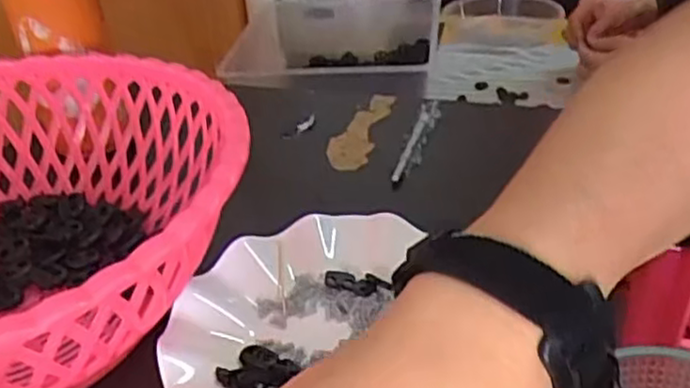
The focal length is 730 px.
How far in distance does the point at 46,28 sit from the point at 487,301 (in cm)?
41.8

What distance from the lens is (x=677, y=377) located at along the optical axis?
0.808m

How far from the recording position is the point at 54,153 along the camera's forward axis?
0.514 metres

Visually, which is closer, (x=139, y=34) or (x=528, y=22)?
(x=139, y=34)

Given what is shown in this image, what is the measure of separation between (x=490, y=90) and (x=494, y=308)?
0.961m

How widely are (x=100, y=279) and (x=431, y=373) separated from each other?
0.150 m

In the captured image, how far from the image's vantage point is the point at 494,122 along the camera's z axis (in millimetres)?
591

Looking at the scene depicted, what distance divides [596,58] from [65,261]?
81.9 centimetres

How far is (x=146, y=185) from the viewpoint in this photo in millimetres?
493

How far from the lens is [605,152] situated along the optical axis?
0.964 feet

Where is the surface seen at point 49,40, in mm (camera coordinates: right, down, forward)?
(-213, -110, 526)

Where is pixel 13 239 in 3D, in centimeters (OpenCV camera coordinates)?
(-20.9, 2.9, 46.1)

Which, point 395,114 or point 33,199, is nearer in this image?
point 33,199

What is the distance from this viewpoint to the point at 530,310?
0.753 ft

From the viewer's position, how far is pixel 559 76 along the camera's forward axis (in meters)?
1.167

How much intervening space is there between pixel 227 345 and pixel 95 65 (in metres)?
0.224

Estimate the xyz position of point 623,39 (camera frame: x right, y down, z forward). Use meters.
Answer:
(0.405, -0.225, 1.064)

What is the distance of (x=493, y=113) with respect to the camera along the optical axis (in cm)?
60.0

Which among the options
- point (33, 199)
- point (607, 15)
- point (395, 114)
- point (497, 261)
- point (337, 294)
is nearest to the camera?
point (497, 261)

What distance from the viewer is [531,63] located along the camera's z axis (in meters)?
1.215

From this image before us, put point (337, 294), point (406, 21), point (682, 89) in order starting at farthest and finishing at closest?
1. point (406, 21)
2. point (337, 294)
3. point (682, 89)

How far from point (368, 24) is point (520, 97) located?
29.6 centimetres

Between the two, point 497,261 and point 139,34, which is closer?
point 497,261
